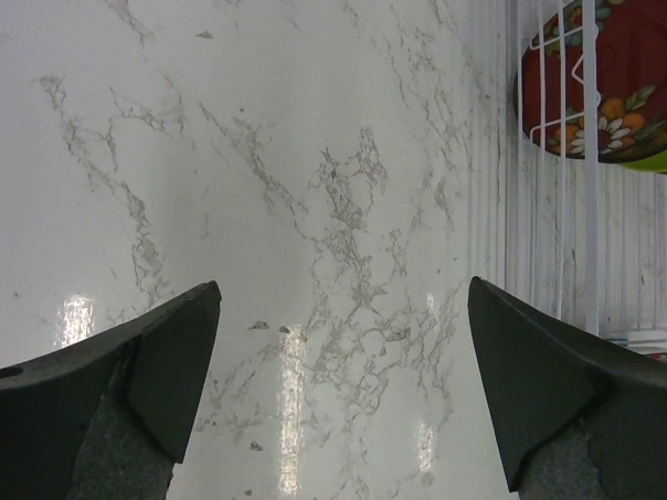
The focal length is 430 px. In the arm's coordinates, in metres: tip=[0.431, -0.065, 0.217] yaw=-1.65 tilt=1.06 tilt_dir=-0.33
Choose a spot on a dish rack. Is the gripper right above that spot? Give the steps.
Dish rack: at (564, 248)
Spot straight below the gripper: (239, 292)
Gap right in the image ≈ 0.356 m
Gap up in the image ≈ 0.044 m
Image right, in the arm's axes = (cos(yaw), sin(yaw)) = (cos(-1.65), sin(-1.65)) = (-0.079, -0.997)
Image up, in the arm's axes = (-sin(yaw), cos(yaw)) = (0.997, -0.079)
Move = gap right · image right + gap up · image up = 0.356 · (-0.079, -0.997) + 0.044 · (0.997, -0.079) = (0.016, -0.358) m
Goal = tip + move = (0.431, -0.065) + (0.016, -0.358) = (0.447, -0.423) m
Distance to move = √(0.016² + (-0.358)²) = 0.358 m
Lined up (within 0.02 m)? 0.358 ≥ 0.02, so no
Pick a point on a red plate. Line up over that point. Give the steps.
Red plate: at (643, 17)
Spot straight below the gripper: (239, 292)
Gap right in the image ≈ 0.313 m
Gap up in the image ≈ 0.230 m
Image right, in the arm's axes = (cos(yaw), sin(yaw)) = (cos(-1.65), sin(-1.65)) = (-0.079, -0.997)
Image up, in the arm's axes = (-sin(yaw), cos(yaw)) = (0.997, -0.079)
Move = gap right · image right + gap up · image up = 0.313 · (-0.079, -0.997) + 0.230 · (0.997, -0.079) = (0.205, -0.330) m
Goal = tip + move = (0.431, -0.065) + (0.205, -0.330) = (0.636, -0.395) m
Distance to move = √(0.205² + (-0.330)²) = 0.388 m
Already lined up (within 0.02 m)? 0.388 ≥ 0.02, so no
